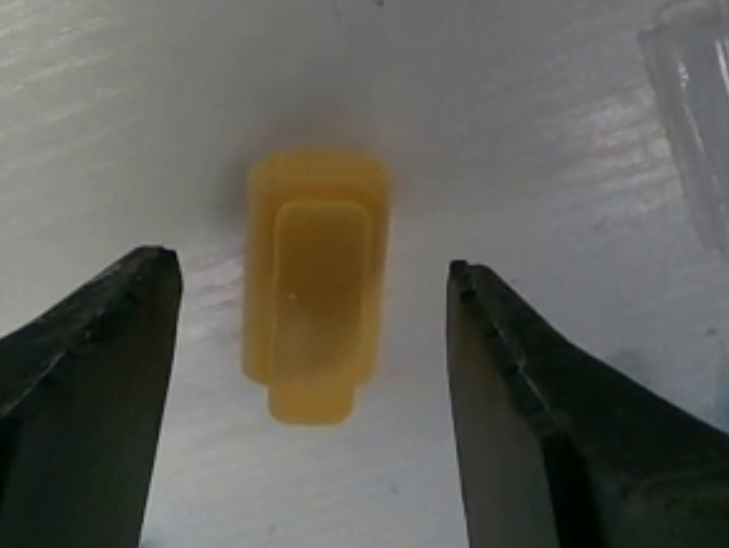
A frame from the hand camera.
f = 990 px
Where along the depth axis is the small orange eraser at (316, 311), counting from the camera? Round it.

0.16 m

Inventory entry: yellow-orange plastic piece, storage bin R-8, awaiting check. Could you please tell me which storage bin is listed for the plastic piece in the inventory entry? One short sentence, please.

The listed storage bin is R-8.

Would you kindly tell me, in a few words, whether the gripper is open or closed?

It is open.

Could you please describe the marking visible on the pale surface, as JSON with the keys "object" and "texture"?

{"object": "pale surface", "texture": "faint streaks"}

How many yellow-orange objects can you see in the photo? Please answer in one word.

One

